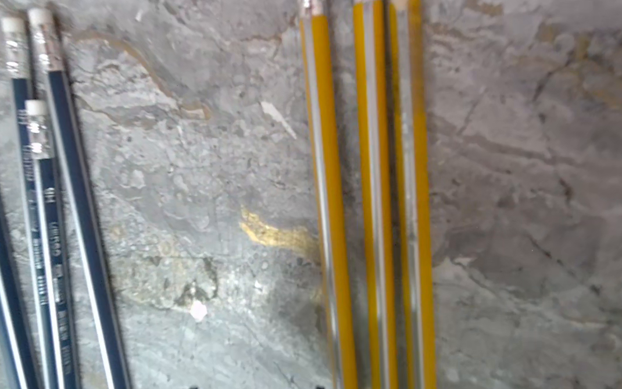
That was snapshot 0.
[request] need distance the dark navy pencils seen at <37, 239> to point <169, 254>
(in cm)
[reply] 5.5
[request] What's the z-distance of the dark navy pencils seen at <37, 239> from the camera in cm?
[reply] 13.6
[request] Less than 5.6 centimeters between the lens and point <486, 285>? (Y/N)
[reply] N.
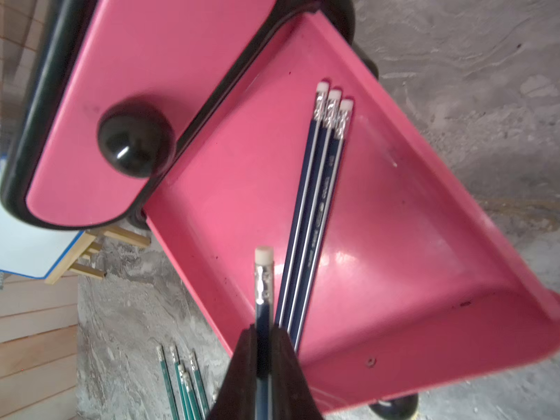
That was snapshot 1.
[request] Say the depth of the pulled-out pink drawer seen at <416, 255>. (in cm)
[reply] 14.6
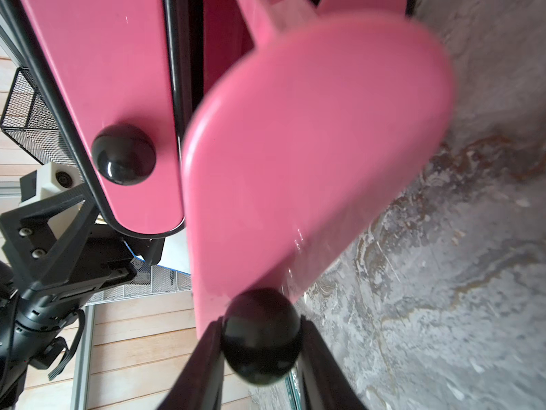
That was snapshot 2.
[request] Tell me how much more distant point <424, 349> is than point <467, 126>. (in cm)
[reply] 2.8
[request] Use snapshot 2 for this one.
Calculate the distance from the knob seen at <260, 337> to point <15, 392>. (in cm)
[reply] 36.8
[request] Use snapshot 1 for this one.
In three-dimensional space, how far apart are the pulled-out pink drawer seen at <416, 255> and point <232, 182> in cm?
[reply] 13.1
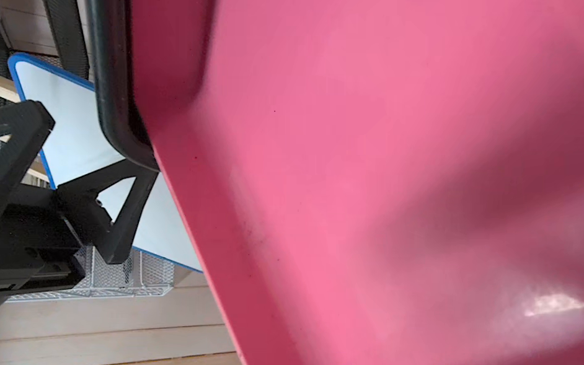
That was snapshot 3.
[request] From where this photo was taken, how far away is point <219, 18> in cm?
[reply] 18.1
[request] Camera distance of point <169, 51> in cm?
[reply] 19.1
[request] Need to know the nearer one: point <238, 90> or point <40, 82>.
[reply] point <238, 90>
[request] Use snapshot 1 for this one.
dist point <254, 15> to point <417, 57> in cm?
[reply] 14.8
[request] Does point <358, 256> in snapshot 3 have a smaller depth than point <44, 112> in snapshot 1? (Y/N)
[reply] N.
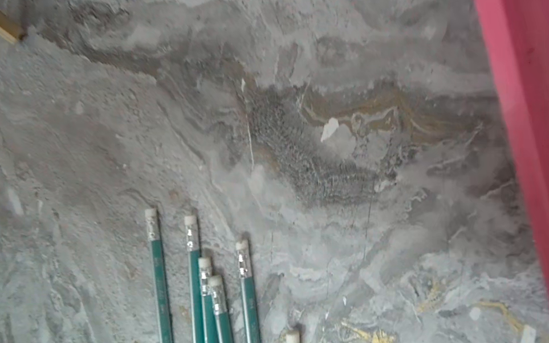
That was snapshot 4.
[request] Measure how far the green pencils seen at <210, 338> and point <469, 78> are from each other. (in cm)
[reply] 19.0
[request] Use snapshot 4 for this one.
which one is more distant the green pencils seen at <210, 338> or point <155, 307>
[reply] point <155, 307>
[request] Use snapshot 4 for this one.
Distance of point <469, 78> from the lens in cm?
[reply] 16.0
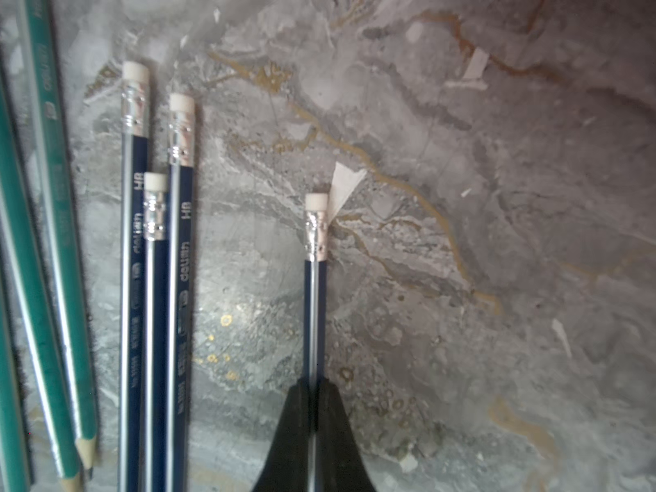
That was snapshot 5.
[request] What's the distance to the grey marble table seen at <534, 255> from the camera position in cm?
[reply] 9.1
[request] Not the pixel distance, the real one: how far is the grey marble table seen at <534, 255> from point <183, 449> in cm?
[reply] 13.8
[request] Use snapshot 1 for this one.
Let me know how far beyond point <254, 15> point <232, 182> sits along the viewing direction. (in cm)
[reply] 8.5
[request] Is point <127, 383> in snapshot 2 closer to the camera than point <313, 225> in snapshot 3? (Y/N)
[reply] N.
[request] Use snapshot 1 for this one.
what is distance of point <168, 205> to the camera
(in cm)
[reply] 19.7
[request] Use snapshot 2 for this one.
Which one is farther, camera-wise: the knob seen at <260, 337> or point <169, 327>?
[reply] point <169, 327>
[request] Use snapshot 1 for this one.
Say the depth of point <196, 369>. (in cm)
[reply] 29.1
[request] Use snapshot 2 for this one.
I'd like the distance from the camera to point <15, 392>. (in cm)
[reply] 24.7
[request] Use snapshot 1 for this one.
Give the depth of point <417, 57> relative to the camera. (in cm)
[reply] 18.4
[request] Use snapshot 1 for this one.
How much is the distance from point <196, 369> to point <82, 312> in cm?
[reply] 42.1
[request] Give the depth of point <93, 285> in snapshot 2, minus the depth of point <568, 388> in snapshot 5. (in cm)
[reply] 11.4
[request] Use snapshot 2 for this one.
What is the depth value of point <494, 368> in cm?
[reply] 10.3
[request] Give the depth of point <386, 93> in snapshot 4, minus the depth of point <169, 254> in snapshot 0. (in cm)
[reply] 5.2
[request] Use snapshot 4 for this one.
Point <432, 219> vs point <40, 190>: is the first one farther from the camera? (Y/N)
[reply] N.
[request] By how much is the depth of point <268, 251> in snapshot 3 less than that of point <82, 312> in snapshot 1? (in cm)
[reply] 33.2
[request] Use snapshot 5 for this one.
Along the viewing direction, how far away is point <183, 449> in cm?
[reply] 10.1
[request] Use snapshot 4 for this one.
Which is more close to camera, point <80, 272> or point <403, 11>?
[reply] point <403, 11>
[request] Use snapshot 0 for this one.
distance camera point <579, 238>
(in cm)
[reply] 10.0
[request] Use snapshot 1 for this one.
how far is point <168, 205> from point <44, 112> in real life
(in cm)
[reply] 11.2
